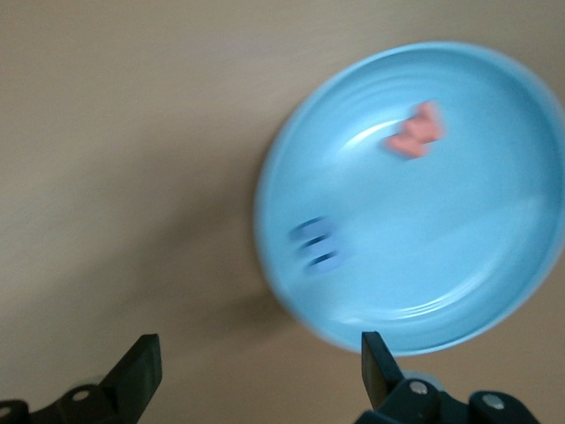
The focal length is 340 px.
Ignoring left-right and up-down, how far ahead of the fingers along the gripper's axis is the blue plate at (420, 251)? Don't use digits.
seven centimetres
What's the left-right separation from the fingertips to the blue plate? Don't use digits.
right eleven centimetres
